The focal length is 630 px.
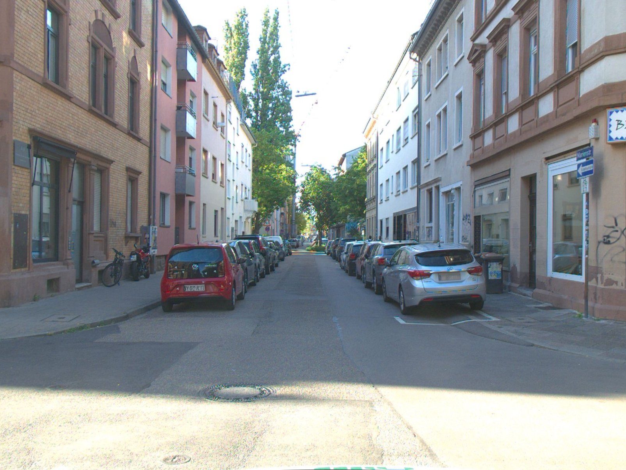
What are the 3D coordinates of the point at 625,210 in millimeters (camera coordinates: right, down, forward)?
(5927, -433, 11814)

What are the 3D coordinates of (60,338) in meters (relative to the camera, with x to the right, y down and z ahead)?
(-4.11, 1.60, 10.42)

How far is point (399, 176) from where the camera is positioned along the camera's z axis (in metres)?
41.6

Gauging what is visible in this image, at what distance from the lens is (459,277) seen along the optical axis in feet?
43.3

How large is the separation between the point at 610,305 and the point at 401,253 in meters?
4.98

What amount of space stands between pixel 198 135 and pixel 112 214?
604 inches

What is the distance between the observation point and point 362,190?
68.5 meters

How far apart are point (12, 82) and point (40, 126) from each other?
1.56 m

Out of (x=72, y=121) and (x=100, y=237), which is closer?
(x=72, y=121)

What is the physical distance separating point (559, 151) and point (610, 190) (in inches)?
99.5

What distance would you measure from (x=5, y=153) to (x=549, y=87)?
480 inches

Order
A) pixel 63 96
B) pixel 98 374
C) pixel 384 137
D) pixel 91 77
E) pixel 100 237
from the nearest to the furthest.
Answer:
pixel 98 374, pixel 63 96, pixel 91 77, pixel 100 237, pixel 384 137

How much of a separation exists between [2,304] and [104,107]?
26.8 ft

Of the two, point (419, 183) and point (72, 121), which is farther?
point (419, 183)

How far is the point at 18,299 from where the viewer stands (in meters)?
13.3

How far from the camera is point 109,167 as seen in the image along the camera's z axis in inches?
773

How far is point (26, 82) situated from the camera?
13725mm

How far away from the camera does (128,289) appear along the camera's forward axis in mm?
18251

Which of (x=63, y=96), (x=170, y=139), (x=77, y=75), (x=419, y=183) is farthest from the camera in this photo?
(x=419, y=183)

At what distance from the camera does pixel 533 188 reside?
17011mm

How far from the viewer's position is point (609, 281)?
12.1 meters

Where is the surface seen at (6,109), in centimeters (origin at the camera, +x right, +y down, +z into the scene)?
(-621, -242, 1299)

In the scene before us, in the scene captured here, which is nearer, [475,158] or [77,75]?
[77,75]
